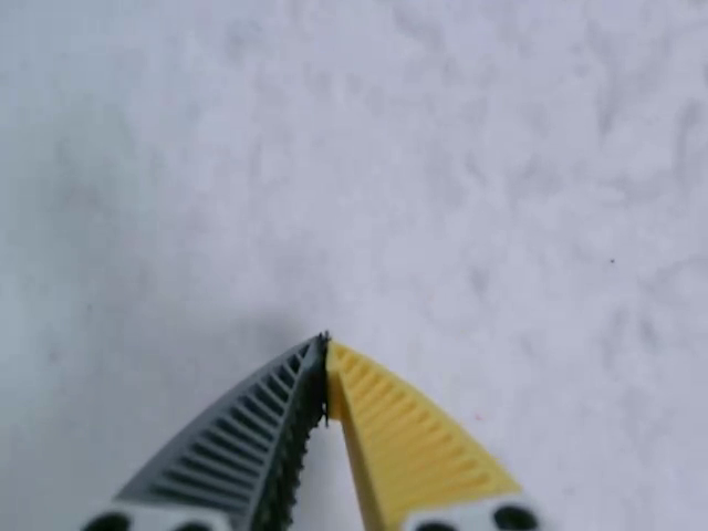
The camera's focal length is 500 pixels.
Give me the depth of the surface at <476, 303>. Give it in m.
That's 0.136 m.

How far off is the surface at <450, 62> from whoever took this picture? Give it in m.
Maybe 0.148 m.

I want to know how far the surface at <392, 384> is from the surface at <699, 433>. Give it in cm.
8.1 cm or so.

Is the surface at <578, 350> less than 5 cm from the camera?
No.

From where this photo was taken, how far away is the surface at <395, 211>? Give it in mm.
I'd estimate 143 mm.

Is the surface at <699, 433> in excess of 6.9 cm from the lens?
Yes.

